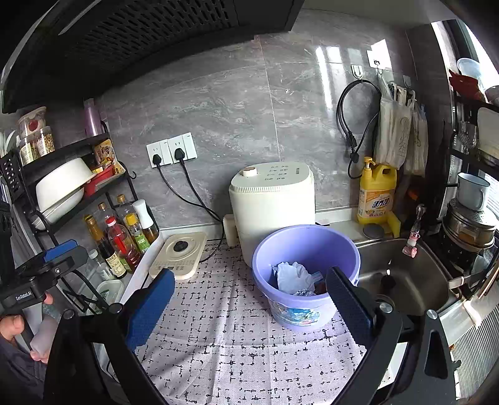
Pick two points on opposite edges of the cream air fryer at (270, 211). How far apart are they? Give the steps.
Actual span ~ 19.1 cm
Endpoints: (235, 219), (314, 202)
Span in the image = sqrt((314 - 235)**2 + (219 - 202)**2) = 81 px
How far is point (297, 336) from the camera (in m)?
0.333
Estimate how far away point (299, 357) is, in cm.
29.0
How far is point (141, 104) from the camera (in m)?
0.491
